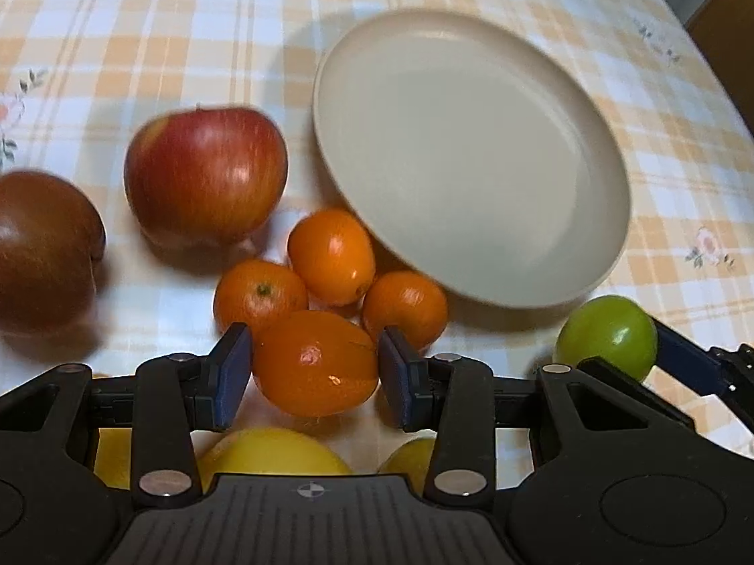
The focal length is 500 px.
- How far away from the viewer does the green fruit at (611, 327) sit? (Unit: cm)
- About 16.8 cm
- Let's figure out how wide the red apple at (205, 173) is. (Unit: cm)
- About 6.4 cm
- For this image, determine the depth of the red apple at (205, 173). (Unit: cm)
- About 17.8 cm
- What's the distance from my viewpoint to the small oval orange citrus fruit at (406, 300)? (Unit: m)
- About 0.193 m
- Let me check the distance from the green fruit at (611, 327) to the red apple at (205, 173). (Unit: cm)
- About 16.8 cm
